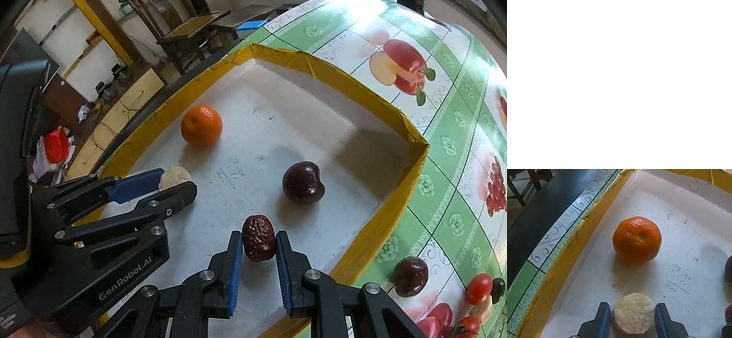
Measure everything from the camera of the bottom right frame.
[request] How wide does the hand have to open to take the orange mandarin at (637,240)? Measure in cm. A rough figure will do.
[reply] Something like 4 cm.
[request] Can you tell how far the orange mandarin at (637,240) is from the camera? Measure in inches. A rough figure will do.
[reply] 5 in.
